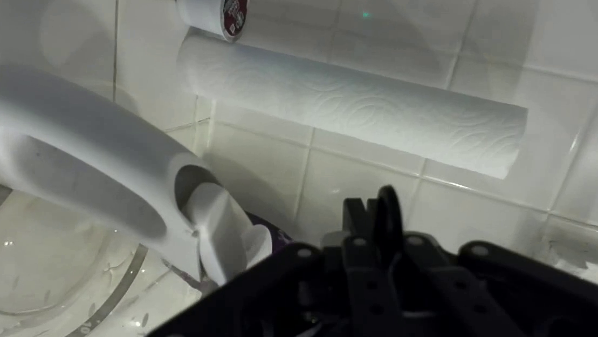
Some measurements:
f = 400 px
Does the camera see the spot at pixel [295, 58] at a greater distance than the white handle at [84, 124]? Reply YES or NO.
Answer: YES
